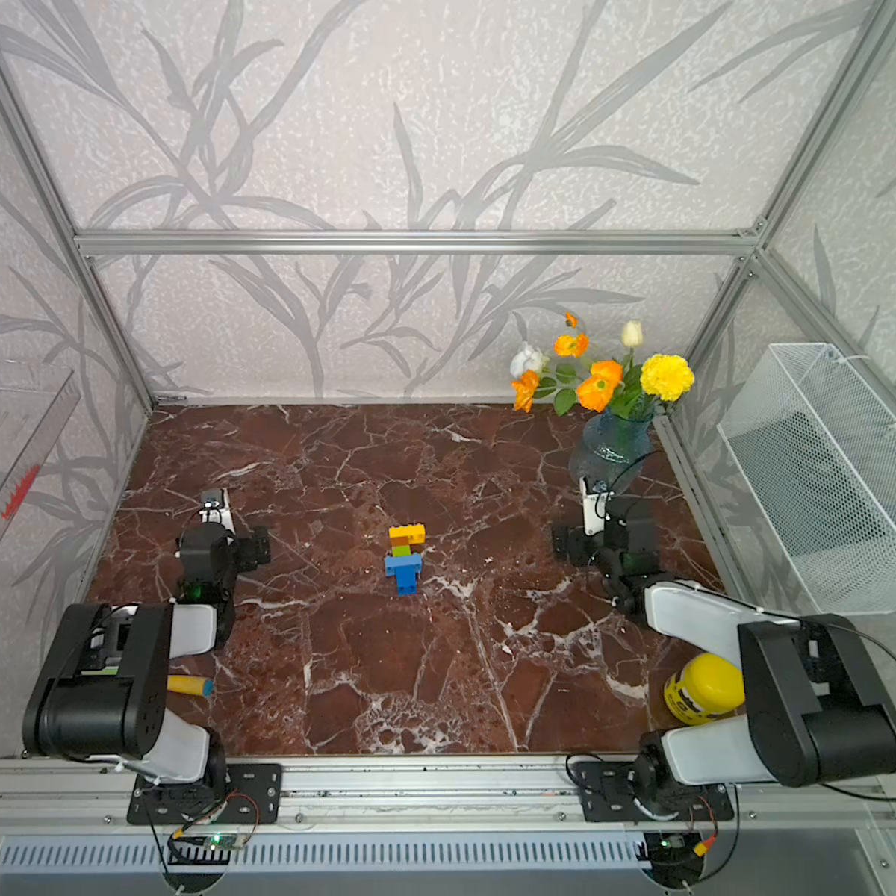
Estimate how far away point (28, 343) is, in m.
0.88
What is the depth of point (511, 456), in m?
1.15
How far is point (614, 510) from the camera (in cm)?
73.5
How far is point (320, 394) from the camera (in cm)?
126.6
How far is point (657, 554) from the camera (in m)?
0.72
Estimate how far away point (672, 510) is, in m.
1.06
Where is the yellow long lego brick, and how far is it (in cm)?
(414, 534), 99.4 cm
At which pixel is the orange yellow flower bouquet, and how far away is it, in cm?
(629, 388), 88.9 cm
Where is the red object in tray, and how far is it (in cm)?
(27, 481), 70.1 cm
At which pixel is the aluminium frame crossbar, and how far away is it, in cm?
(607, 242), 98.0 cm
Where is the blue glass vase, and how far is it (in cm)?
(609, 451), 99.4 cm
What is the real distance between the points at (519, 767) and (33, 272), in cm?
106.5
